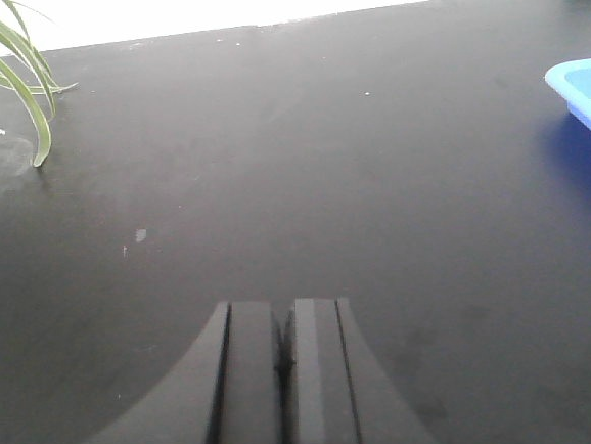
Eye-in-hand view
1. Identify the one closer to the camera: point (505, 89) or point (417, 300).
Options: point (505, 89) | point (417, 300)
point (417, 300)
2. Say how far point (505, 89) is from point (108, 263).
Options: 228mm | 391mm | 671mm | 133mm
391mm
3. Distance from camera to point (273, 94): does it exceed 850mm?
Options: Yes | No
No
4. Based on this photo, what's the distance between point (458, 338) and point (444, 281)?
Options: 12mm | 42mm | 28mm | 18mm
42mm
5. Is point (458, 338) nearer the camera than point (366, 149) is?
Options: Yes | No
Yes
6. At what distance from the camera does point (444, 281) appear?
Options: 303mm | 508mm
303mm
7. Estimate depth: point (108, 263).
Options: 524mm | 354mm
354mm
